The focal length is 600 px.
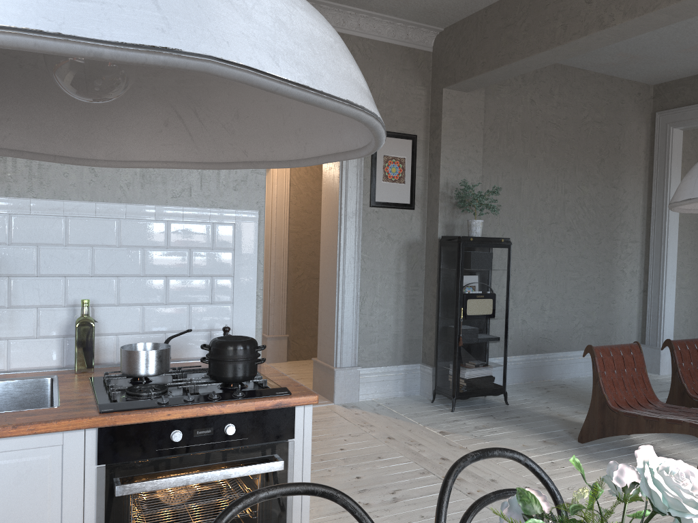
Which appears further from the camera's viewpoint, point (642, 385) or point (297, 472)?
point (642, 385)

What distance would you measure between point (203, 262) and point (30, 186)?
717 millimetres

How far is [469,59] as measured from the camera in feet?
16.4

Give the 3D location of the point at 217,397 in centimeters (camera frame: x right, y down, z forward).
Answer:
(-51, 44, 197)

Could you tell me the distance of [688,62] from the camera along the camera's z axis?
609 centimetres

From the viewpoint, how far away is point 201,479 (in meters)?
1.91

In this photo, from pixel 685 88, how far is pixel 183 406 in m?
6.60

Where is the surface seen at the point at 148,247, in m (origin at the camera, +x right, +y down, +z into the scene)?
(-0.94, -0.06, 2.51)

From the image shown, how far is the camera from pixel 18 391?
7.19 feet

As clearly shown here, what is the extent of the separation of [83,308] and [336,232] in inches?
118

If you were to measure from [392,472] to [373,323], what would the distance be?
184 centimetres

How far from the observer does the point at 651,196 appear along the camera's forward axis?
6944 mm

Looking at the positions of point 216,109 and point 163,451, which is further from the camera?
point 163,451

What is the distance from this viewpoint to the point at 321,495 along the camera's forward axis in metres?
1.18

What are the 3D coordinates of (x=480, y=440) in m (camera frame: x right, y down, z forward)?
(0.75, 1.28, 4.29)

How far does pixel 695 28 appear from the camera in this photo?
16.9ft

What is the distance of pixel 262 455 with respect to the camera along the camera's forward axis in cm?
203

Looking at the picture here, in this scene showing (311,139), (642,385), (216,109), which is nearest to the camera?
(311,139)

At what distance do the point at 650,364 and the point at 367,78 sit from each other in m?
4.54

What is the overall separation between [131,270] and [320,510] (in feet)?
5.14

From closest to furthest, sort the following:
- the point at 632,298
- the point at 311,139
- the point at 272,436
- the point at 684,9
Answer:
the point at 311,139, the point at 272,436, the point at 684,9, the point at 632,298

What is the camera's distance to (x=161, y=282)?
254 cm

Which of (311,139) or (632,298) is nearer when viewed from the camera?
(311,139)
